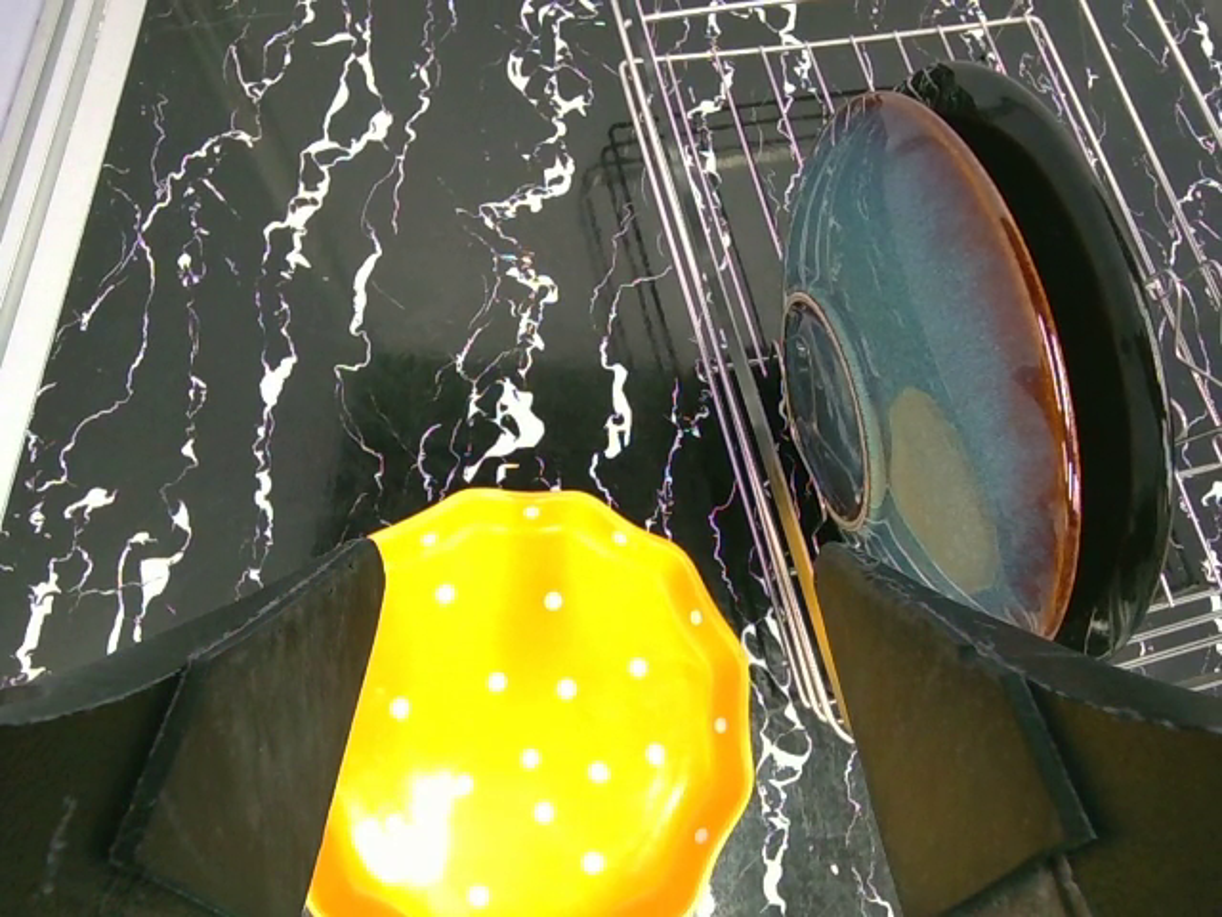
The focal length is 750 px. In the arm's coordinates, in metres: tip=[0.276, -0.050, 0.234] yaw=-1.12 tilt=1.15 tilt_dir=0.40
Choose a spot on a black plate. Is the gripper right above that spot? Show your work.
Black plate: pixel (1037, 167)
Going straight down, the gripper lands at: (556, 625)
Error right in the picture ≈ 0.116 m
Error up in the picture ≈ 0.111 m
Picture right, in the arm's axes = (cos(yaw), sin(yaw)) = (cos(-1.12), sin(-1.12)) = (0.436, -0.900)
Picture up, in the arm's axes = (-sin(yaw), cos(yaw)) = (0.900, 0.436)
Move = error right × picture right + error up × picture up = 0.116 × (0.436, -0.900) + 0.111 × (0.900, 0.436) = (0.150, -0.056) m
New position = tip + move = (0.276, -0.050) + (0.150, -0.056) = (0.426, -0.106) m
Distance to move = √(0.150² + (-0.056)²) = 0.160 m
Lined up (within 0.02 m)? 0.160 ≥ 0.02, so no
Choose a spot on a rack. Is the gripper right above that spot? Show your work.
Rack: pixel (728, 113)
Going straight down, the gripper lands at: (556, 625)
Error right in the picture ≈ 0.095 m
Error up in the picture ≈ 0.312 m
Picture right, in the arm's axes = (cos(yaw), sin(yaw)) = (cos(-1.12), sin(-1.12)) = (0.436, -0.900)
Picture up, in the arm's axes = (-sin(yaw), cos(yaw)) = (0.900, 0.436)
Move = error right × picture right + error up × picture up = 0.095 × (0.436, -0.900) + 0.312 × (0.900, 0.436) = (0.322, 0.051) m
New position = tip + move = (0.276, -0.050) + (0.322, 0.051) = (0.598, 0.001) m
Distance to move = √(0.322² + 0.051²) = 0.326 m
Lined up (within 0.02 m)? 0.326 ≥ 0.02, so no
